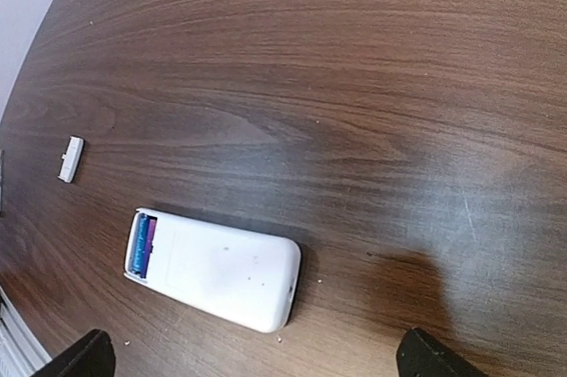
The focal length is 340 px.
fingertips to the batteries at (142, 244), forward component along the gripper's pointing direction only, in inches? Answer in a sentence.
The approach-axis offset between the TCP and the batteries at (142, 244) is 5.2 inches.
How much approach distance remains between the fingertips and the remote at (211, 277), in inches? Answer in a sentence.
Along the gripper's pointing direction, the remote at (211, 277) lies ahead of the fingertips by 3.5 inches.
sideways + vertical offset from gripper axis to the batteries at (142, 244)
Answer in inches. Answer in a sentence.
The alignment correction needed for the batteries at (142, 244) in the gripper's own frame is 3.2 inches left and 2.1 inches down.
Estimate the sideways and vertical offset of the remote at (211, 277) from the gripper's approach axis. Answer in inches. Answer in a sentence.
The alignment correction needed for the remote at (211, 277) in the gripper's own frame is 1.0 inches left and 1.8 inches down.
